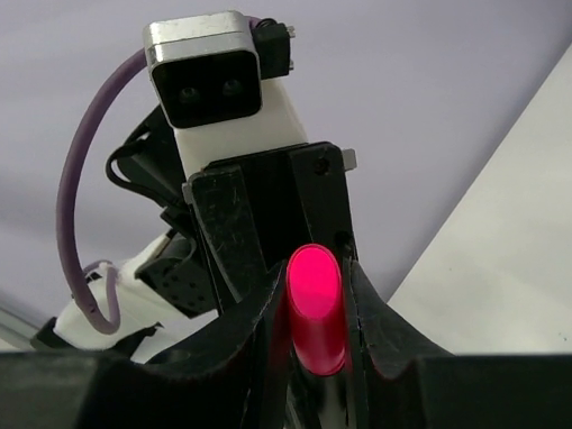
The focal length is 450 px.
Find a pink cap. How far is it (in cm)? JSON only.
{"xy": [312, 270], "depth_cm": 11.8}
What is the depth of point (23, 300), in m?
0.57
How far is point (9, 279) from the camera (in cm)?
57.6
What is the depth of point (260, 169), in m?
0.19
